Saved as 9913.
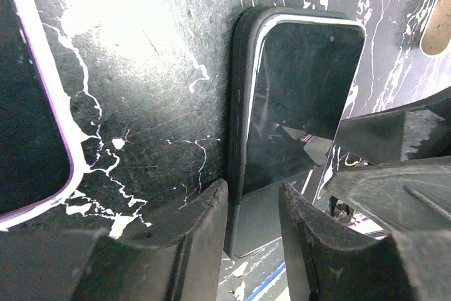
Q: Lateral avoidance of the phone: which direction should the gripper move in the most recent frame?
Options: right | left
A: right
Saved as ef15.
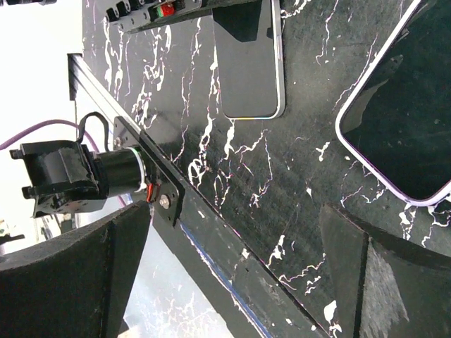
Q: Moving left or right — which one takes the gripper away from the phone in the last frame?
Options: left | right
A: left
